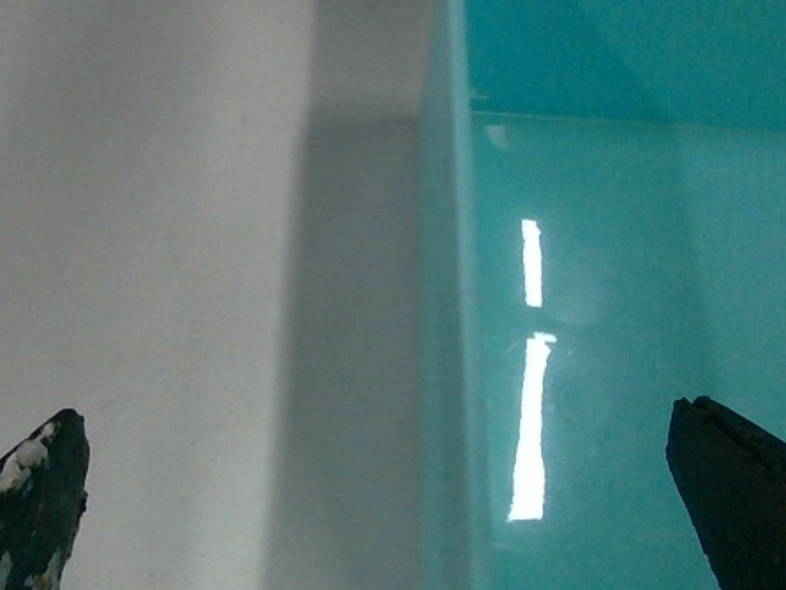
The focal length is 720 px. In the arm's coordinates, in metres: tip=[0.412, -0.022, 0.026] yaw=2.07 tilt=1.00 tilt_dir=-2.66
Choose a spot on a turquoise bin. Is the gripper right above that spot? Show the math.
Turquoise bin: at (663, 361)
Where the gripper would land: (346, 534)
Gap right in the image ≈ 0.104 m
Gap up in the image ≈ 0.050 m
Image right, in the arm's axes = (cos(yaw), sin(yaw)) = (cos(2.07), sin(2.07)) = (-0.479, 0.878)
Image up, in the arm's axes = (-sin(yaw), cos(yaw)) = (-0.878, -0.479)
Move = gap right × image right + gap up × image up = 0.104 × (-0.479, 0.878) + 0.050 × (-0.878, -0.479) = (-0.094, 0.067) m
New position = tip + move = (0.412, -0.022) + (-0.094, 0.067) = (0.318, 0.045) m
Distance to move = √((-0.094)² + 0.067²) = 0.115 m
Lined up (within 0.02 m)? 0.115 ≥ 0.02, so no
